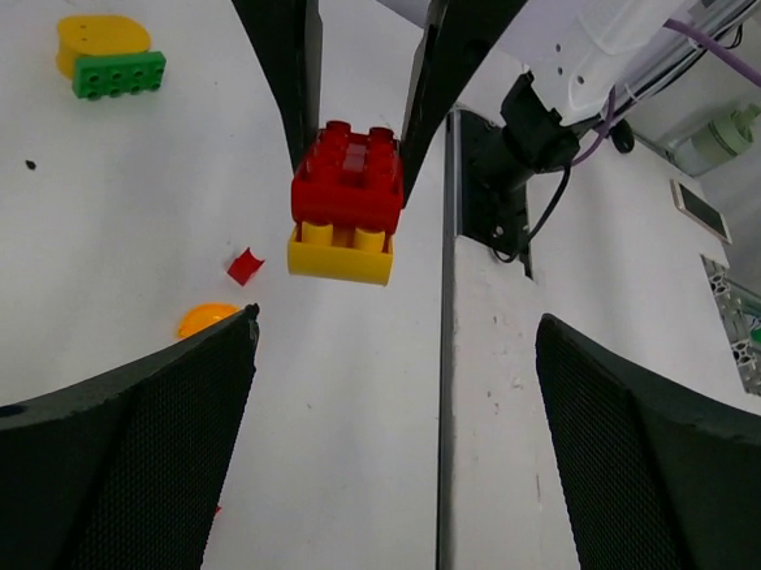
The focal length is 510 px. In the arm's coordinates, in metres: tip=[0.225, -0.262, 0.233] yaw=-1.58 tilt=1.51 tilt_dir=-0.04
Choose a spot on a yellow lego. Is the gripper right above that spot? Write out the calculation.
Yellow lego: at (331, 251)
Spot straight below the gripper: (214, 473)
Offset right in the image ≈ -0.022 m (as if seen from straight overhead; perspective puts the point's pixel right of the landing spot)
Offset up in the image ≈ 0.018 m
Image right, in the arm's axes = (cos(yaw), sin(yaw)) = (cos(-1.58), sin(-1.58)) = (-0.009, -1.000)
Image up, in the arm's axes = (-sin(yaw), cos(yaw)) = (1.000, -0.009)
Move = offset right · image right + offset up · image up = -0.022 · (-0.009, -1.000) + 0.018 · (1.000, -0.009) = (0.018, 0.022) m
Target = tip + move = (0.225, -0.262) + (0.018, 0.022) = (0.243, -0.240) m
Distance to move = √(0.018² + 0.022²) = 0.028 m
Lined up (within 0.02 m)? 0.028 ≥ 0.02, so no
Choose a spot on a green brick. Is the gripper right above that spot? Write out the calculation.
Green brick: at (99, 76)
Spot straight below the gripper: (214, 473)
Offset right in the image ≈ -0.151 m
Offset up in the image ≈ 0.246 m
Image right, in the arm's axes = (cos(yaw), sin(yaw)) = (cos(-1.58), sin(-1.58)) = (-0.009, -1.000)
Image up, in the arm's axes = (-sin(yaw), cos(yaw)) = (1.000, -0.009)
Move = offset right · image right + offset up · image up = -0.151 · (-0.009, -1.000) + 0.246 · (1.000, -0.009) = (0.247, 0.149) m
Target = tip + move = (0.225, -0.262) + (0.247, 0.149) = (0.472, -0.113) m
Distance to move = √(0.247² + 0.149²) = 0.288 m
Lined up (within 0.02 m)? 0.288 ≥ 0.02, so no
